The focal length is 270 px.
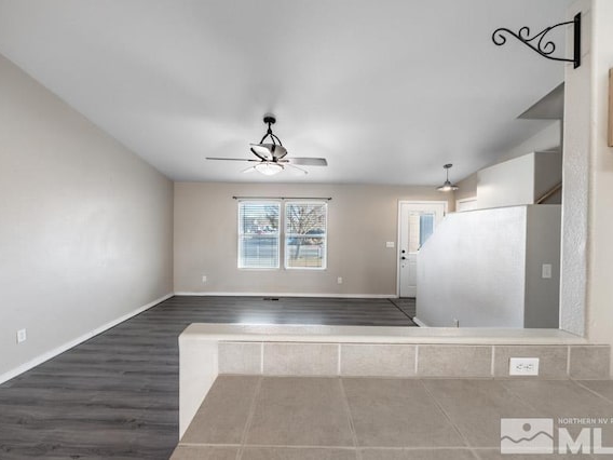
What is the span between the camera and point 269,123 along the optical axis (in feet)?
9.91

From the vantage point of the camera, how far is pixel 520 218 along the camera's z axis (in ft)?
7.48

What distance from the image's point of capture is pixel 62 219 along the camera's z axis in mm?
2862

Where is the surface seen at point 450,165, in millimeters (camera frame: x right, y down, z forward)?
(2390, -1067, 4433)

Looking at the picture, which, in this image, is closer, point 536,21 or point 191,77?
point 536,21

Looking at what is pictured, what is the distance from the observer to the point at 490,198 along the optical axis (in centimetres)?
367

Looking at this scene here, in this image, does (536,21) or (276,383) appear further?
(536,21)

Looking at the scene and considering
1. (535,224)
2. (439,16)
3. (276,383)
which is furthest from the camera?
(535,224)

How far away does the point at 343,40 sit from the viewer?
6.57 feet

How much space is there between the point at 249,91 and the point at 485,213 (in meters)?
2.64

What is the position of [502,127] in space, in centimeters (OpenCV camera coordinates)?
(242, -126, 331)

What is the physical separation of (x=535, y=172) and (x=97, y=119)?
515cm

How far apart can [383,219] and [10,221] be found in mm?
5291

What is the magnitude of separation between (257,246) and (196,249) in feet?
4.08

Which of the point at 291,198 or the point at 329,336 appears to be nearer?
the point at 329,336

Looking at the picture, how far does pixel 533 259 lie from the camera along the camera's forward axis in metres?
2.23

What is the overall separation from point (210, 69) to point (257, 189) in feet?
10.4

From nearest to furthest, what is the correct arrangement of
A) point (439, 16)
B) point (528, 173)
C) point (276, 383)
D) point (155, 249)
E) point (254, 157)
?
point (276, 383) → point (439, 16) → point (528, 173) → point (254, 157) → point (155, 249)

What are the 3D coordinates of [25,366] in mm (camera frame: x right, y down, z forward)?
(-2604, 1264, 2428)

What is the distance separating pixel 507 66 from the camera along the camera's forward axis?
2296 mm

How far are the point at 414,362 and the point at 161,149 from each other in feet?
14.2

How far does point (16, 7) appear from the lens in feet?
6.08

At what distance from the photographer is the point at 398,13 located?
5.91ft
